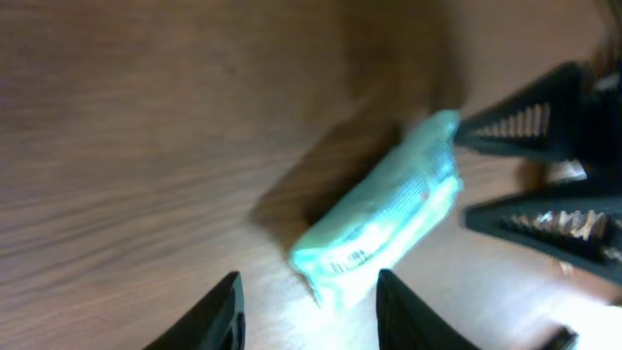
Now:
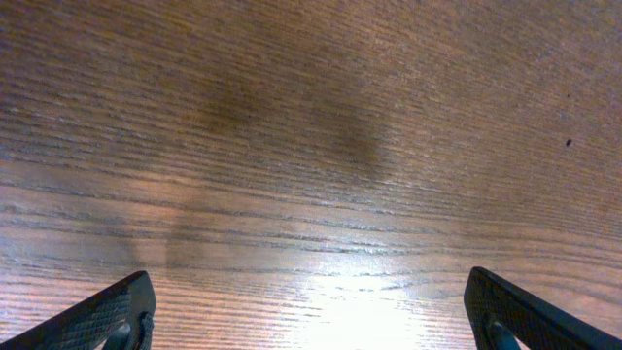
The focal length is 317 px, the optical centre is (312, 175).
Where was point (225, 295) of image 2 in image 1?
out of view
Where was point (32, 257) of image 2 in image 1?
out of view
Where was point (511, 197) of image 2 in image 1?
[196, 141]
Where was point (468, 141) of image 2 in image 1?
[105, 103]
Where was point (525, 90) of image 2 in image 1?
[150, 34]
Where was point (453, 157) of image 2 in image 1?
[95, 124]
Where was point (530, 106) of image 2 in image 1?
[166, 48]
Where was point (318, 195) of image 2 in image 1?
out of view
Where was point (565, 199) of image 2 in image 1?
[262, 124]
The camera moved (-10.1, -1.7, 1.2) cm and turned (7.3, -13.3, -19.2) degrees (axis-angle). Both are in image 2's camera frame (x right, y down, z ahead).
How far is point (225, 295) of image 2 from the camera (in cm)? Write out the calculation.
Match in image 1: out of view, so can't triangulate
Depth ≈ 11.4 cm
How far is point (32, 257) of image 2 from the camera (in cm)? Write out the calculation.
Match in image 1: out of view, so can't triangulate
Depth ≈ 9.4 cm
